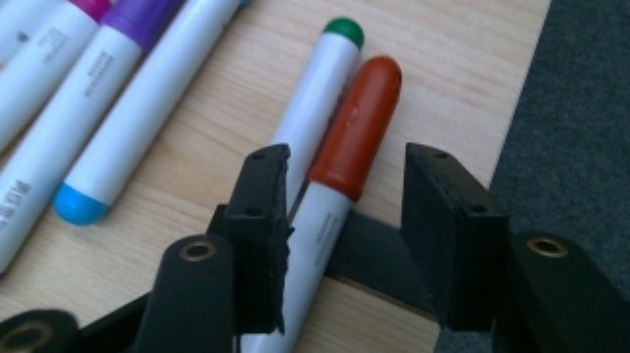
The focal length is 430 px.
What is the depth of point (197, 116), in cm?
14.5
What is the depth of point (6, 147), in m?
0.14
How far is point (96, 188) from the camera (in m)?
0.13
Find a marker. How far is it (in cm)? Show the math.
Position in the image: (96, 180)
Edge pixels: (154, 49), (192, 76)
Apparent size = sqrt((192 - 154)**2 + (76 - 49)**2) = 47 px
Actual size ~ 1.4 cm
Depth = focal length * actual size / apparent size = 430 * 1.4 / 47 = 12.8 cm
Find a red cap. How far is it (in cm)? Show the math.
Position in the image: (346, 155)
Edge pixels: (332, 188), (392, 59)
Apparent size = sqrt((392 - 332)**2 + (188 - 59)**2) = 142 px
Actual size ~ 4.7 cm
Depth = focal length * actual size / apparent size = 430 * 4.7 / 142 = 14.2 cm
